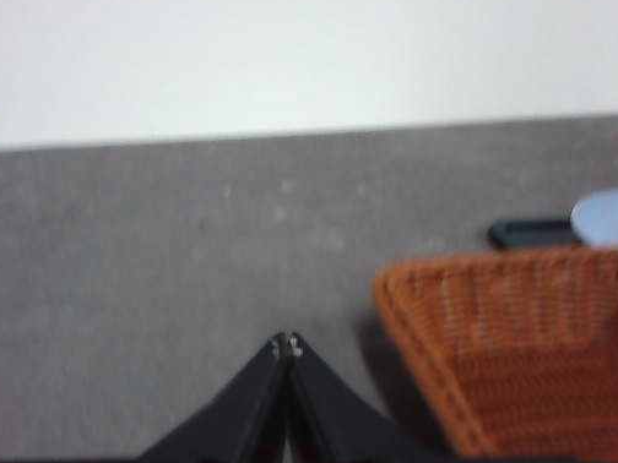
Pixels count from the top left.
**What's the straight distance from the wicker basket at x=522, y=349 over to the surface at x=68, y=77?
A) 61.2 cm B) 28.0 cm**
A

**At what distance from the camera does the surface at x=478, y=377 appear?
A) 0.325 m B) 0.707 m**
A

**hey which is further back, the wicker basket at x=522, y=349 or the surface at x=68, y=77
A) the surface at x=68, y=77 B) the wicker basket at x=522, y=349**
A

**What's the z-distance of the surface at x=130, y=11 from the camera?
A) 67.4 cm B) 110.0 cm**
A

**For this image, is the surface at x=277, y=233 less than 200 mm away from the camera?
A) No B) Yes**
A

